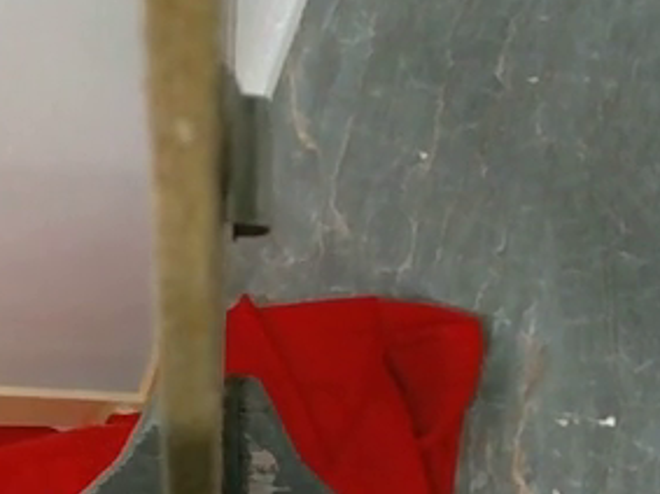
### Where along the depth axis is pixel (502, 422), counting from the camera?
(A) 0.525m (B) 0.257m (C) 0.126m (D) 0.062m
(A) 0.525m

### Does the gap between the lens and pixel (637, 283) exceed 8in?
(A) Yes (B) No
(A) Yes

